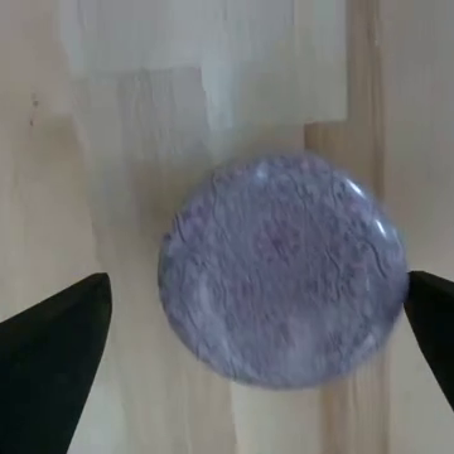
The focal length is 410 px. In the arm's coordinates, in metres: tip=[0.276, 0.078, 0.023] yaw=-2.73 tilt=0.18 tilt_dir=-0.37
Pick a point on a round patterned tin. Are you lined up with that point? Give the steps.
Round patterned tin: pixel (283, 267)
Going straight down, the gripper lands at: (270, 296)
Error right in the picture: about 0.004 m
Error up in the picture: about 0.011 m
Picture right, in the arm's axes = (cos(yaw), sin(yaw)) = (cos(-2.73), sin(-2.73)) = (-0.916, -0.400)
Picture up, in the arm's axes = (-sin(yaw), cos(yaw)) = (0.400, -0.916)
Move = error right * picture right + error up * picture up = 0.004 * (-0.916, -0.400) + 0.011 * (0.400, -0.916) = (0.001, -0.012) m
Goal = tip + move = (0.276, 0.078) + (0.001, -0.012) = (0.277, 0.066) m
Distance to move = sqrt(0.001^2 + (-0.012)^2) = 0.012 m
Lined up (within 0.02 m)? 0.012 < 0.02, so yes
